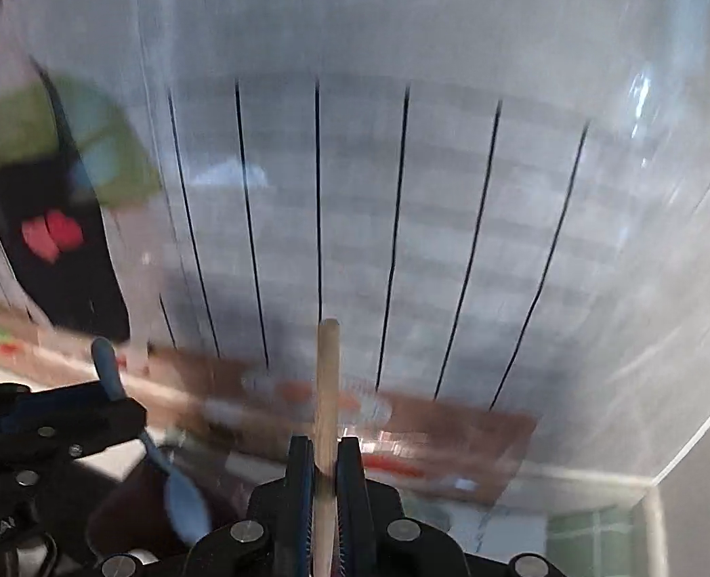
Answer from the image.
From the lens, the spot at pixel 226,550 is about 6.5 cm away.
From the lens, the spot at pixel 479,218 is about 19.7 cm away.
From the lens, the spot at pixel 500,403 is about 26.3 cm away.
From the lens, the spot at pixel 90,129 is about 20.8 cm away.
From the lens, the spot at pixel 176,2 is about 15.8 cm away.
